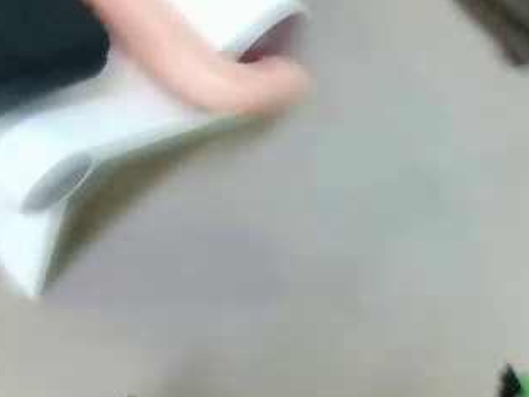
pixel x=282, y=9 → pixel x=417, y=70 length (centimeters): 7.7
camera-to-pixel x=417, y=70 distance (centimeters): 24.3
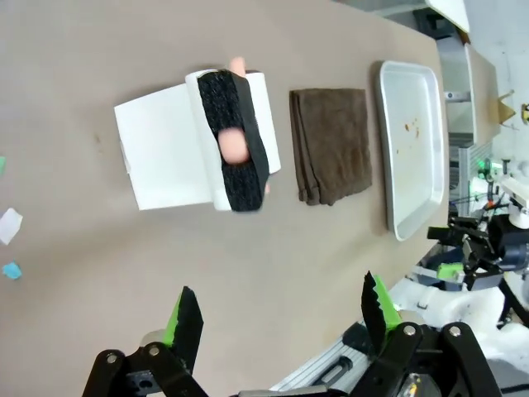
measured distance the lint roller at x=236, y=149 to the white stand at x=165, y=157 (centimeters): 11.3
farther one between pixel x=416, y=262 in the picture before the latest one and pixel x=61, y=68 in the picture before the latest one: pixel x=416, y=262 in the picture before the latest one
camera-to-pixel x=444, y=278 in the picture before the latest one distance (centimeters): 23.3
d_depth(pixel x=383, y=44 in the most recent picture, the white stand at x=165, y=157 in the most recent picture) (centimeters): 26.4
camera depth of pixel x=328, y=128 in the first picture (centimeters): 24.2
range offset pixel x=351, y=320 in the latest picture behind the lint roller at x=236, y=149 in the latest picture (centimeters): 40.6
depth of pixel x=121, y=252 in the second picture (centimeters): 26.8
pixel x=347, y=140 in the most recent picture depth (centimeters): 45.1
